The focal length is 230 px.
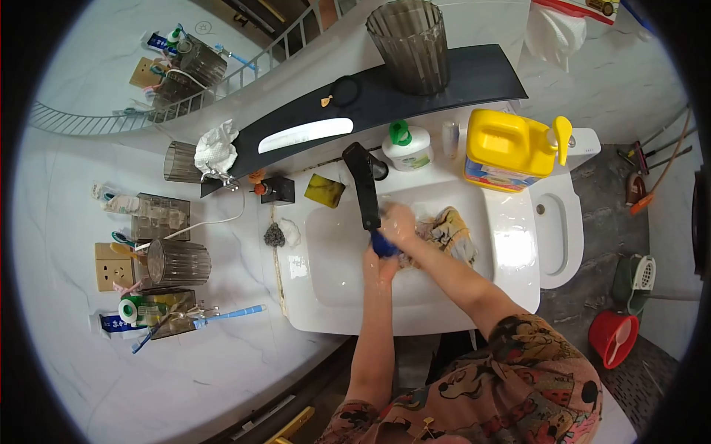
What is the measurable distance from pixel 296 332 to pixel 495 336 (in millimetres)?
626

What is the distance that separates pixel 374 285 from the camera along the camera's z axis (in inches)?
18.36

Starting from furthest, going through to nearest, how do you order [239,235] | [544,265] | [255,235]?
[544,265]
[255,235]
[239,235]

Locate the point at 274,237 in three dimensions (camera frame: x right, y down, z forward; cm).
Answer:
(-25.1, 4.3, 62.7)

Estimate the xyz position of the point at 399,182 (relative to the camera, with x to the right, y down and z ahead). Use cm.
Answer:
(9.1, -9.8, 54.7)

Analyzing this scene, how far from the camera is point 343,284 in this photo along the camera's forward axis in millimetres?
614

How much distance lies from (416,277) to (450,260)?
0.220m

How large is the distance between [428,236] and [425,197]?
0.340ft

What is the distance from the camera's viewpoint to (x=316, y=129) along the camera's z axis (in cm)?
28.9

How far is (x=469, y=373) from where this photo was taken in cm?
22.9

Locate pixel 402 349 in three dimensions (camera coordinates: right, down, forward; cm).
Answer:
(24.6, 75.9, 119.1)

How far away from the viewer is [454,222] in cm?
54.2

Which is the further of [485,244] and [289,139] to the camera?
[485,244]

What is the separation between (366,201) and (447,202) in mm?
259

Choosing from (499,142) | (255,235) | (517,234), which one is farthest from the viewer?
(255,235)

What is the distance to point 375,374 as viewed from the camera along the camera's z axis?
1.193ft

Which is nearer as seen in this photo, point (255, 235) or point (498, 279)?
point (498, 279)

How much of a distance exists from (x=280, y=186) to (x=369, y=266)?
0.328m

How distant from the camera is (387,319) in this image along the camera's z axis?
1.451 feet

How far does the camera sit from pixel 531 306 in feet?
1.272

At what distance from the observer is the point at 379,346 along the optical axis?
16.02 inches

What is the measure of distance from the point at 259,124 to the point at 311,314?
1.676 feet

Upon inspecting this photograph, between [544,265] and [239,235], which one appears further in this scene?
[544,265]
